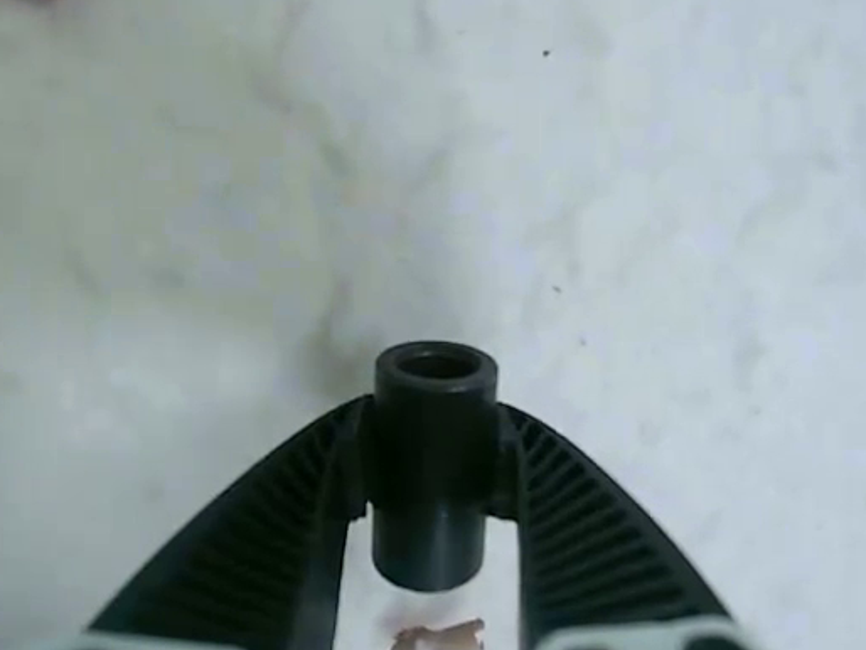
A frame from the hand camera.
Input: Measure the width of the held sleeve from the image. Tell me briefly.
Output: The held sleeve: about 0.7 in.
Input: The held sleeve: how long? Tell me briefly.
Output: 1.6 in, roughly.
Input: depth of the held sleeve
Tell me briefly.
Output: It's about 4.6 in away.
